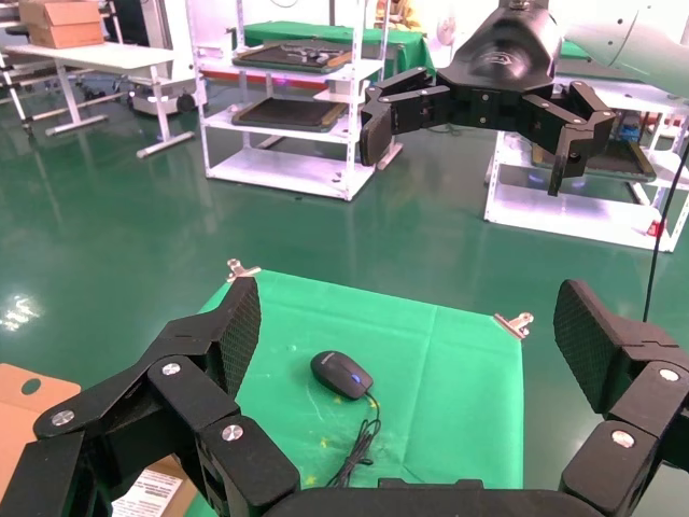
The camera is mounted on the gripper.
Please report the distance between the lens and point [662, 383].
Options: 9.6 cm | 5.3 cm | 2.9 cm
9.6 cm
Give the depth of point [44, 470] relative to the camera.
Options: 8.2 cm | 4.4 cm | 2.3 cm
8.2 cm
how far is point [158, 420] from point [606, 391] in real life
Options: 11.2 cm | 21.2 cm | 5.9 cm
11.2 cm
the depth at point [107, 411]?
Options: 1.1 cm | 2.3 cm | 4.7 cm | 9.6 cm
9.6 cm
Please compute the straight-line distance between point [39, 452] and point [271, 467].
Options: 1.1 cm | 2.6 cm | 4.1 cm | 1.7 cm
4.1 cm
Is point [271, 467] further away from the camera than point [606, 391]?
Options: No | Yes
No
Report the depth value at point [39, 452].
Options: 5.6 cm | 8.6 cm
8.6 cm
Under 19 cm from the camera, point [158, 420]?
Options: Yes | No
Yes
